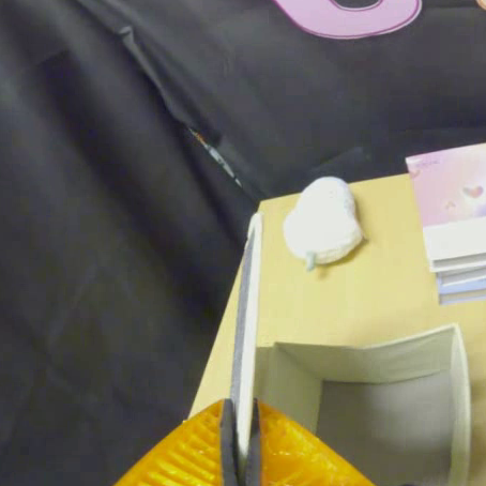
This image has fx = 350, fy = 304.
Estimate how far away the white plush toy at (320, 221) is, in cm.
59.5
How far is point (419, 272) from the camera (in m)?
0.508
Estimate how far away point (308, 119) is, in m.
0.728
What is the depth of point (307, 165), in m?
0.851
